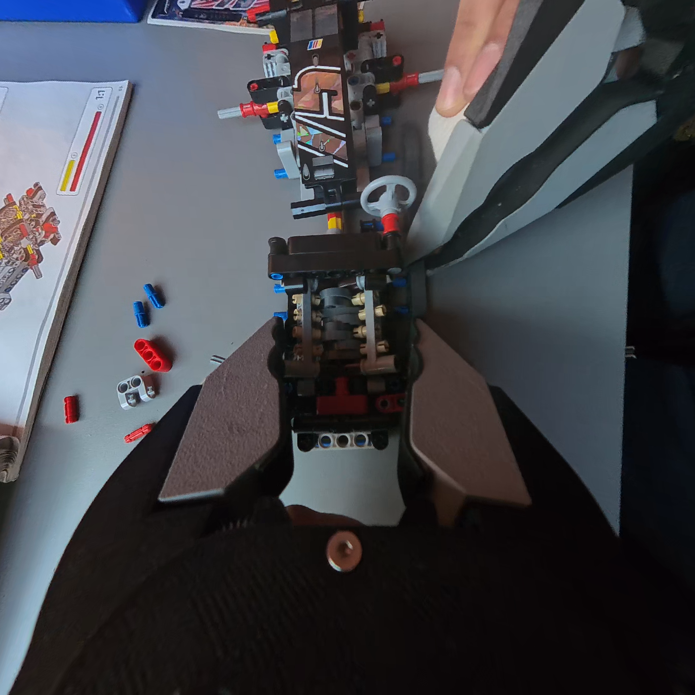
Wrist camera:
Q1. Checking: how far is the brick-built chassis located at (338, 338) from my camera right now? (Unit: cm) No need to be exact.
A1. 13 cm

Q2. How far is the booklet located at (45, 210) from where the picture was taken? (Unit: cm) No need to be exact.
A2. 20 cm

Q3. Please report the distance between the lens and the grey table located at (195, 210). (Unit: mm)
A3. 187 mm

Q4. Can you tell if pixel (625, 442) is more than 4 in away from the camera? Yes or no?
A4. yes

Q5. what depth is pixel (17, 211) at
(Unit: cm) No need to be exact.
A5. 20 cm

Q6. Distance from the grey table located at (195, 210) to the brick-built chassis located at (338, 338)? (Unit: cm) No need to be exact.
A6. 14 cm

